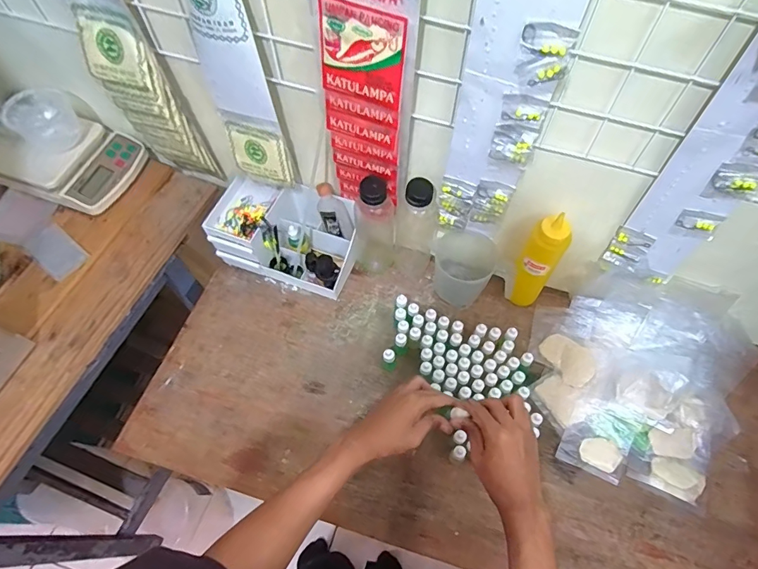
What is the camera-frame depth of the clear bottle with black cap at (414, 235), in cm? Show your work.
Edges: (418, 176), (412, 280)
Physical size across the view ≈ 17.2 cm
Size in pixels = sqrt((418 - 412)^2 + (280 - 176)^2) = 104 px
Focal length ≈ 430 px
Distance from the camera = focal length * physical size / size in pixels = 430 * 17.2 / 104 = 71.1 cm
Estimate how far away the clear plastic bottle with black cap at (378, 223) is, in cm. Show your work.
Edges: (375, 175), (375, 271)
Physical size across the view ≈ 15.9 cm
Size in pixels = 271 - 175 = 96 px
Distance from the camera = focal length * physical size / size in pixels = 430 * 15.9 / 96 = 71.2 cm
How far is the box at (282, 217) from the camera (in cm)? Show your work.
Edges: (214, 206), (356, 259)
Physical size across the view ≈ 26.3 cm
Size in pixels = sqrt((356 - 214)^2 + (259 - 206)^2) = 152 px
Distance from the camera = focal length * physical size / size in pixels = 430 * 26.3 / 152 = 74.4 cm
